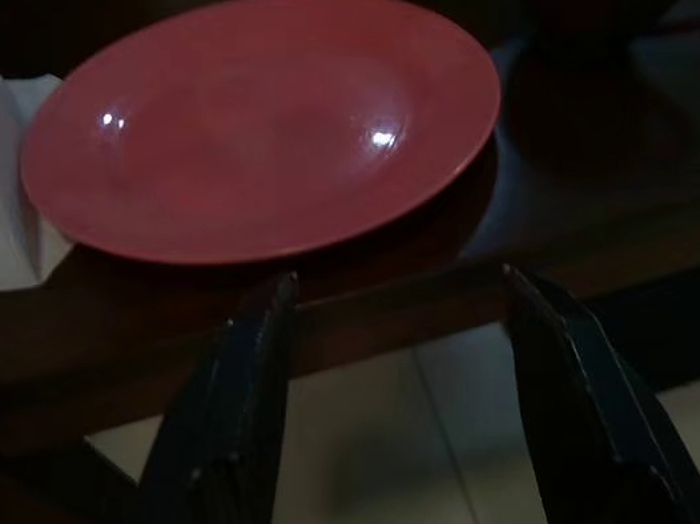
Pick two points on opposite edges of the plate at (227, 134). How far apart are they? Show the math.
Real span ≈ 19.7 cm
Edge pixels: (23, 178), (497, 77)
Span in the image = sqrt((497 - 23)^2 + (178 - 77)^2) = 485 px
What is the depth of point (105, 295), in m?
0.195
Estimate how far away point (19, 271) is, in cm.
20.0
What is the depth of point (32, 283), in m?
0.202
